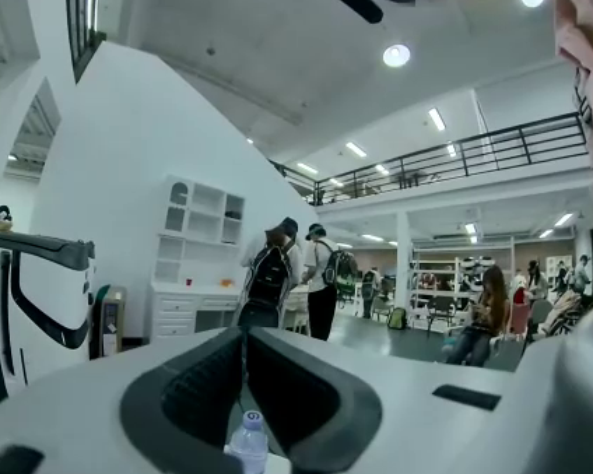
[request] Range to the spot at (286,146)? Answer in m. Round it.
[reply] 8.0
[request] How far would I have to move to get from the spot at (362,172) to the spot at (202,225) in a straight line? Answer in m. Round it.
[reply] 5.5
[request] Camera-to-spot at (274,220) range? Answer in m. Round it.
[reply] 3.0
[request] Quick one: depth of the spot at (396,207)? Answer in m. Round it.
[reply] 4.6
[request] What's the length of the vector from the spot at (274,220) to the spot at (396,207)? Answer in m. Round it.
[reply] 3.0
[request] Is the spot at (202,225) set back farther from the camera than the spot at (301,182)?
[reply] no
